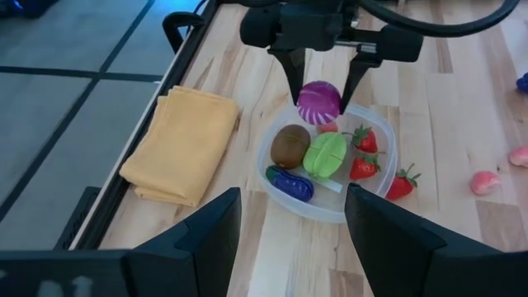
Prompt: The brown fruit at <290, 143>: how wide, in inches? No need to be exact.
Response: Roughly 2 in.

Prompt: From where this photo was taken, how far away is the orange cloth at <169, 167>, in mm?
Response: Roughly 387 mm.

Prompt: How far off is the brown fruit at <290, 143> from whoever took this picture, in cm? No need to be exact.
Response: Roughly 36 cm.

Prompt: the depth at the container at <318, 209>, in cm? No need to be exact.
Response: Roughly 31 cm.

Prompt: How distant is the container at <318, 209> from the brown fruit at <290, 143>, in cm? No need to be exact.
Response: Roughly 10 cm.

